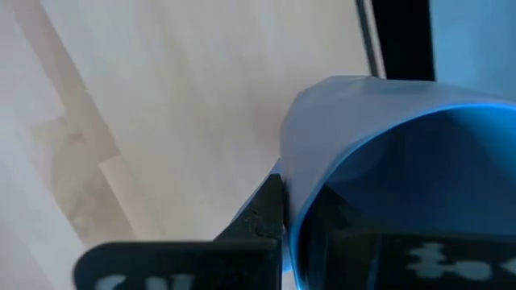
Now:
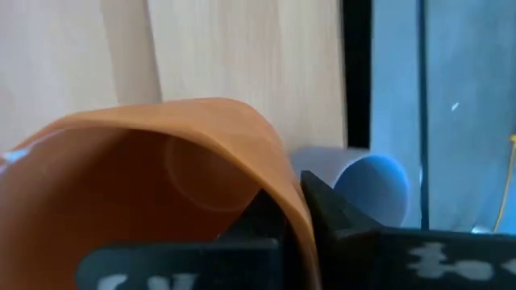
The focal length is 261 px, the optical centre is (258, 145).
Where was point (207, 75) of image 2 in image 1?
[130, 36]
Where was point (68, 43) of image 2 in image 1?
out of view
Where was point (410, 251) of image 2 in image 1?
on the gripper
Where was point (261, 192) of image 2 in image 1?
on the gripper
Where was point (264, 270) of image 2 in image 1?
on the gripper
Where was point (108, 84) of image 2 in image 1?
[38, 81]
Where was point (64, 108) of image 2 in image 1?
[2, 121]
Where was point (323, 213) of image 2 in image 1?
on the gripper
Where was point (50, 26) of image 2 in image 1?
out of view
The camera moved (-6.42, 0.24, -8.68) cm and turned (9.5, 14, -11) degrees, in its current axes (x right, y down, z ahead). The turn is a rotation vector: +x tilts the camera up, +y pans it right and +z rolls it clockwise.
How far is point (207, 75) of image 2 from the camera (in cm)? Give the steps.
In image 1: (130, 36)
Lens distortion: small
Corrected for the turn = (130, 36) rotated by (-9.5, -14, 11) degrees = (74, 41)
Shift in x = 74 - 207 = -133 px
Pixels from centre = 74 - 258 = -184 px
Depth = (focal length * move right - pixels from centre * move ahead) / shift = (261 * (-6.42) - (-184) * (-8.68)) / (-133) = (-1675.62 - 1597.12) / (-133) = -3272.74 / (-133) = 24.6 cm
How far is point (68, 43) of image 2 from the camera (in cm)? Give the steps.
In image 1: out of view, so can't triangulate
Depth by eye ~ 23.9 cm
